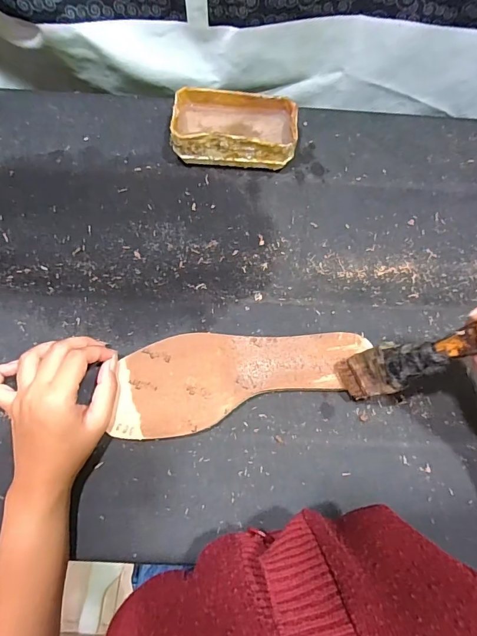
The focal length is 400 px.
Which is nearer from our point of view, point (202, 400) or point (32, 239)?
point (202, 400)

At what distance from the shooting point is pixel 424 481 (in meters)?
0.35

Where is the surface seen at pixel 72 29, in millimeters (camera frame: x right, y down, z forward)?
(-227, -395, 549)

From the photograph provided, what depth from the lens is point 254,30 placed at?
56.3cm

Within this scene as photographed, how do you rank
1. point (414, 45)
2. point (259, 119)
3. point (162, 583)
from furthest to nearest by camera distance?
point (414, 45) > point (259, 119) > point (162, 583)

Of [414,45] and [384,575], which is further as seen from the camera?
[414,45]

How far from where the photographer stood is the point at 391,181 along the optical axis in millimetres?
438

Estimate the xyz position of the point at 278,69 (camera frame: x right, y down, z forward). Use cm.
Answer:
(6.1, -38.4, 61.8)

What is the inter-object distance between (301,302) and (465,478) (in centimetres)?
21.1

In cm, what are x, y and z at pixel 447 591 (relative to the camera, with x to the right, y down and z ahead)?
(10.3, 13.5, 19.7)

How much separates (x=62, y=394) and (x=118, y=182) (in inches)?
9.46

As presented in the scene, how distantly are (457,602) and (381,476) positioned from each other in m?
0.16

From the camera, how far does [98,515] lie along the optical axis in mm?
330

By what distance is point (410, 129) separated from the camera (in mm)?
460

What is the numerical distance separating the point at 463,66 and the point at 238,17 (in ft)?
1.17

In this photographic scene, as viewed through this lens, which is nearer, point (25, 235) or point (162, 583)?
point (162, 583)

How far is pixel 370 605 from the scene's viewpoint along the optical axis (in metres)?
0.19

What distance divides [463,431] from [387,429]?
6.9cm

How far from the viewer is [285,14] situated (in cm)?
55.1

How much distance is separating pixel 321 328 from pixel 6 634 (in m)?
0.33

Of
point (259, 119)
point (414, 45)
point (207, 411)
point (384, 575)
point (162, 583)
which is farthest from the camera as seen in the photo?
point (414, 45)

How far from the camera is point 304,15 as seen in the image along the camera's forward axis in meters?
0.56

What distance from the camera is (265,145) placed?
0.40 metres
